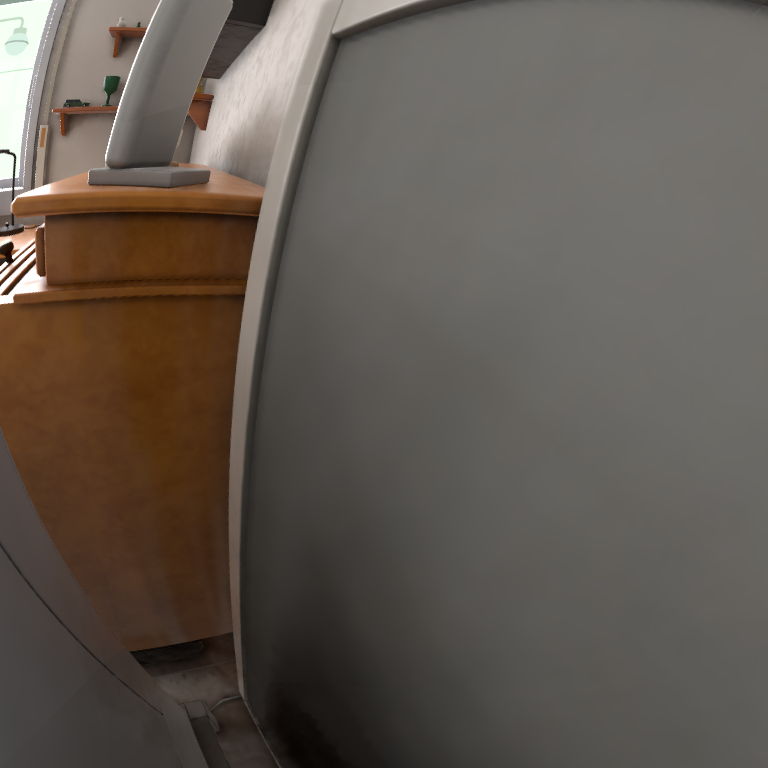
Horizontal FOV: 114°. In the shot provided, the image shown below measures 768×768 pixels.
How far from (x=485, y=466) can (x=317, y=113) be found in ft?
0.583

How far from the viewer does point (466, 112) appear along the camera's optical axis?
0.087 meters

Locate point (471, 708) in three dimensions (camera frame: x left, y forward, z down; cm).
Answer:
(-3.1, 9.9, 11.3)

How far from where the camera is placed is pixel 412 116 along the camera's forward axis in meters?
0.105

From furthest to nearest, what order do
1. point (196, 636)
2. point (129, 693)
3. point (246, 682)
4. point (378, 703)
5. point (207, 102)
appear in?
1. point (207, 102)
2. point (246, 682)
3. point (196, 636)
4. point (129, 693)
5. point (378, 703)

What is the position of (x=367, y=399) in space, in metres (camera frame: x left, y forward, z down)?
(0.006, 0.136, 0.005)

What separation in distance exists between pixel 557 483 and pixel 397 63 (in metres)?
0.147

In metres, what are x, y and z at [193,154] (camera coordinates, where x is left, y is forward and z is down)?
(0.714, 1.145, -0.861)

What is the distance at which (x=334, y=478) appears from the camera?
16.1 centimetres

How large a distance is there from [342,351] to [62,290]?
20.7 cm

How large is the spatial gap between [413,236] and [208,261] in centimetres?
19.5

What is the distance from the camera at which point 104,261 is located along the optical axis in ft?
0.665

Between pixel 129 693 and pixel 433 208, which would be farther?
pixel 129 693

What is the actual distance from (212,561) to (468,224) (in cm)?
48.1

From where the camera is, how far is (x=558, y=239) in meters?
0.073

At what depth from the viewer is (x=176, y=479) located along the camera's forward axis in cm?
32.5

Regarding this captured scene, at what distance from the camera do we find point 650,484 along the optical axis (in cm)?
6.0

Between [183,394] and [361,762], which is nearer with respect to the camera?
[361,762]

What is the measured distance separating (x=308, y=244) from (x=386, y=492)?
0.114 meters

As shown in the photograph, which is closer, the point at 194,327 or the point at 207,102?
the point at 194,327

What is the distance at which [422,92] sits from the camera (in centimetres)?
10.0

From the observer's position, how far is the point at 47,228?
6.57 inches

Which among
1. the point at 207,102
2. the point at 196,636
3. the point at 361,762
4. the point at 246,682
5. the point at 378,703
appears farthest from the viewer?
the point at 207,102
